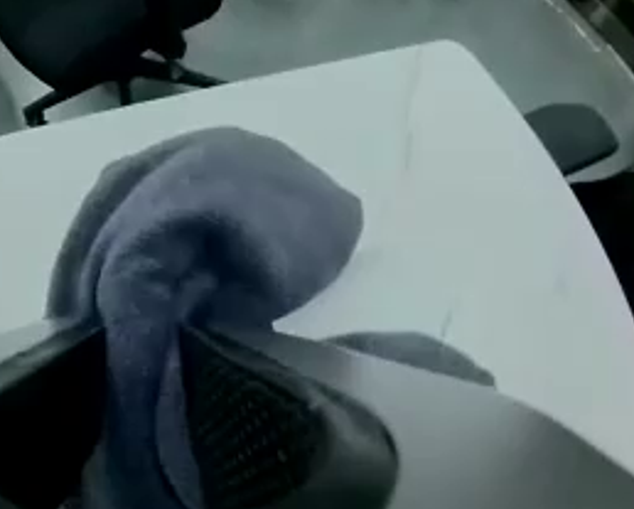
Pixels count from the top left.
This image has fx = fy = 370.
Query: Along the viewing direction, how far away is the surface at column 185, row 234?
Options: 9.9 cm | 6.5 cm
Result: 9.9 cm
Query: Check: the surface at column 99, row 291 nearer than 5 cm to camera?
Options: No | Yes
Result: No
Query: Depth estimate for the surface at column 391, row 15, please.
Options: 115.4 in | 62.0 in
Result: 62.0 in
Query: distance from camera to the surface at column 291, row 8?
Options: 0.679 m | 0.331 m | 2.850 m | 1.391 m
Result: 1.391 m
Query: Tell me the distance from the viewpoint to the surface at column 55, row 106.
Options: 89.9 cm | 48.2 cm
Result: 89.9 cm
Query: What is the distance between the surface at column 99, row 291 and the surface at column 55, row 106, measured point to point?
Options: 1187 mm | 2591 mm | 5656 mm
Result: 1187 mm
